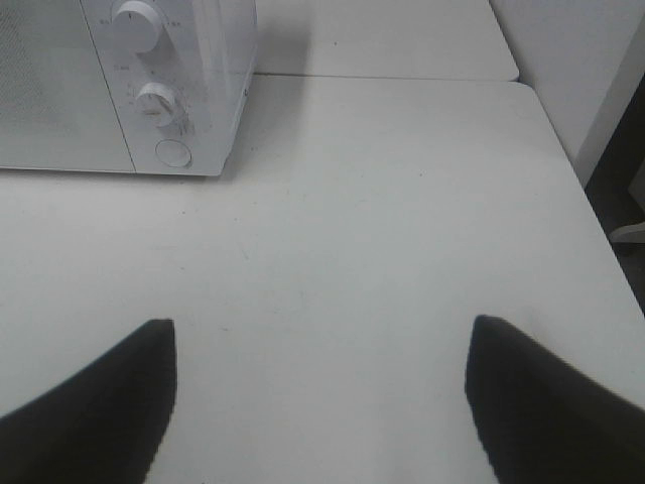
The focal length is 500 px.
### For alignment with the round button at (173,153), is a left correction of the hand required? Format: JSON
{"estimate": true}

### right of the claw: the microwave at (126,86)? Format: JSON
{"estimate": false}

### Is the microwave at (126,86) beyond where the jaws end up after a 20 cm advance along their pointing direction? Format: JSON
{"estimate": true}

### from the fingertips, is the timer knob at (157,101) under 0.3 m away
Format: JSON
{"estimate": false}

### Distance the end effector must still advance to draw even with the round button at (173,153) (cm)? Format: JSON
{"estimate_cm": 41.6}

